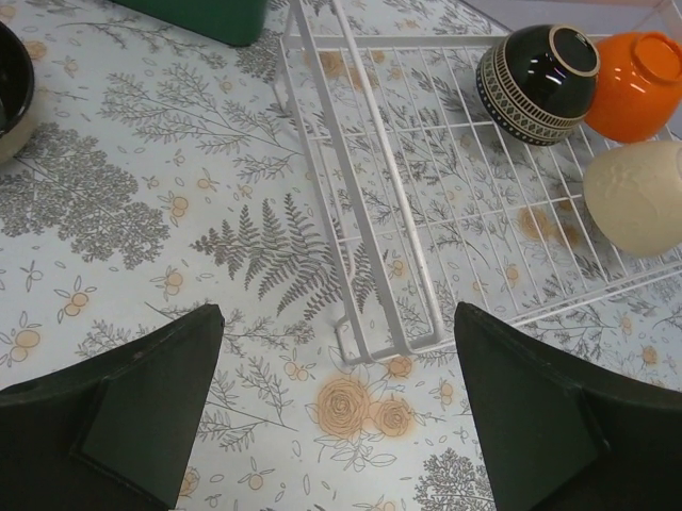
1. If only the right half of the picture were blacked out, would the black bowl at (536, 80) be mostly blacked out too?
Yes
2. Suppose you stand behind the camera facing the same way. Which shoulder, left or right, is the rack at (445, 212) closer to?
Right
